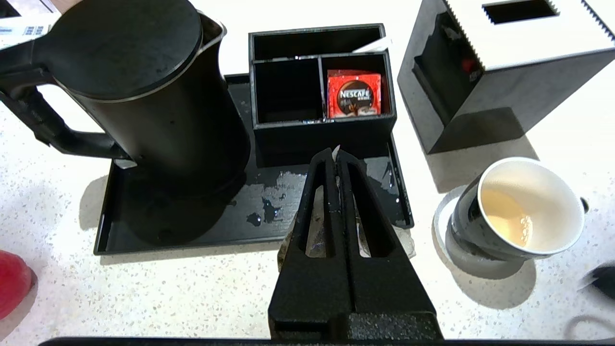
the cup at (521,211) vs the kettle at (159,105) farther = cup
the divided box at (321,130) range from camera (m) = 0.357
the red packet at (353,92) depth from viewpoint (m) = 0.380
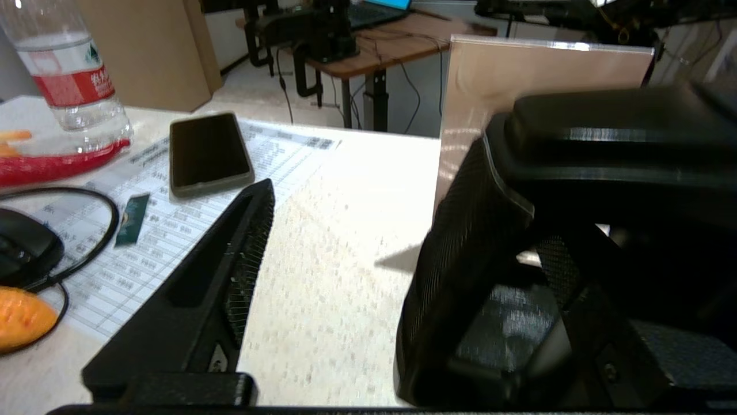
the point at (360,17) vs the point at (397,164) farther = point at (360,17)
the point at (257,148) range from camera (m) = 0.425
the point at (302,187) depth from viewpoint (m) = 0.368
